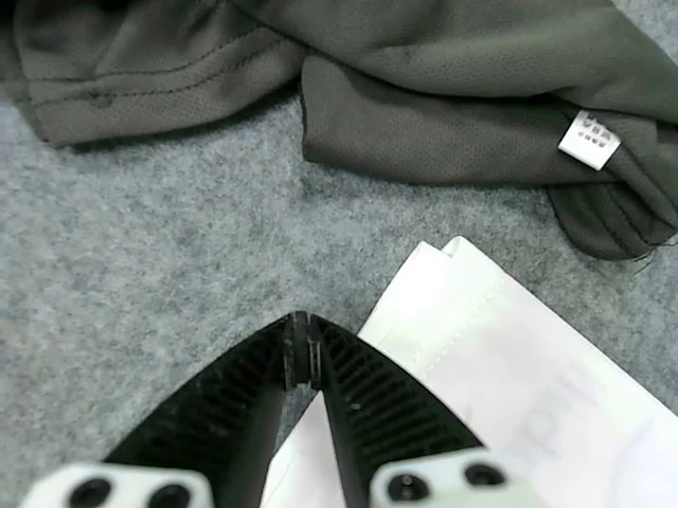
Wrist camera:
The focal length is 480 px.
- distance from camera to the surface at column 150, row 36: 135 millimetres
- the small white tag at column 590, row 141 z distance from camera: 140 millimetres
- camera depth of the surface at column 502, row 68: 134 millimetres
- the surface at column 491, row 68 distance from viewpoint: 135 millimetres
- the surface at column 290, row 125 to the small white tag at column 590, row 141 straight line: 89 millimetres
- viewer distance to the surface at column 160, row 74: 139 millimetres
